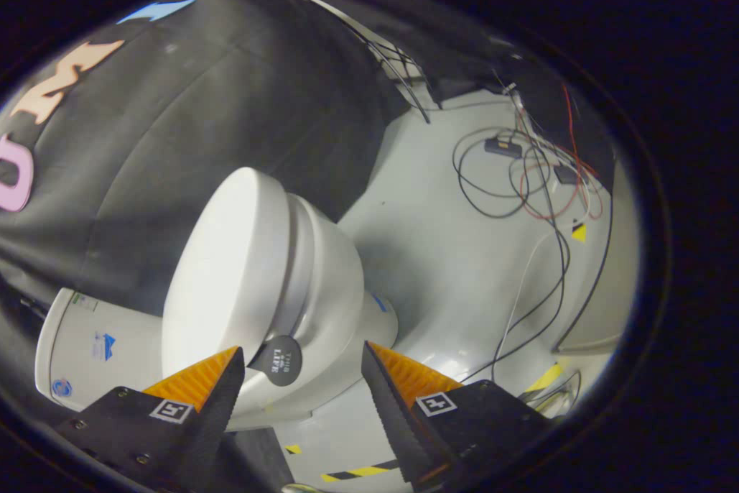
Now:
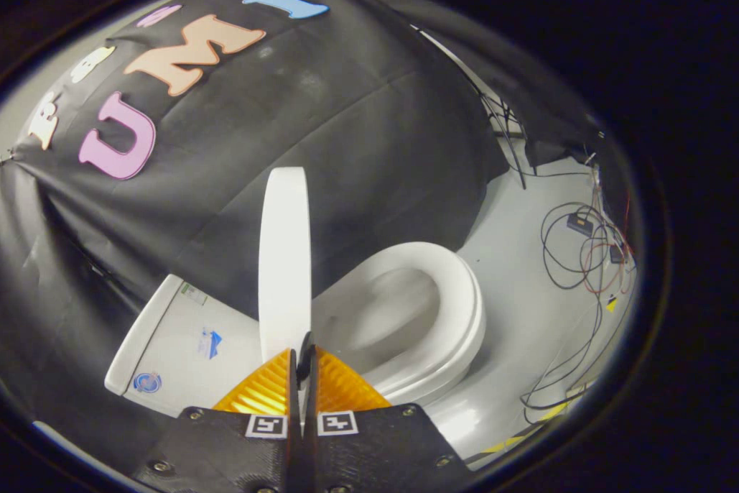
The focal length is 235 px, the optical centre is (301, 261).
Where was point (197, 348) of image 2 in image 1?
[92, 353]
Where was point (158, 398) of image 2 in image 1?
[73, 400]
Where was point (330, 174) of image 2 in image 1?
[183, 151]
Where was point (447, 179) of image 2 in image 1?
[320, 125]
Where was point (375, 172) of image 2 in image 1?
[231, 135]
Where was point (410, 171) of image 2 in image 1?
[272, 125]
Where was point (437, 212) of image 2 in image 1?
[318, 162]
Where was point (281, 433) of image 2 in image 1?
on the gripper
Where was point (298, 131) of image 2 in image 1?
[146, 118]
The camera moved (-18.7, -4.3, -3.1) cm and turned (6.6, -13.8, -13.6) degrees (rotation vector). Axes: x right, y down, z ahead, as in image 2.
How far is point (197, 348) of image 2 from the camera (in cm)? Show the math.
In image 1: (92, 353)
Lens distortion: too large to triangulate
Depth ≈ 41.2 cm
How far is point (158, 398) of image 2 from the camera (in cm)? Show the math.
In image 1: (73, 400)
Lens distortion: too large to triangulate
Depth ≈ 27.3 cm
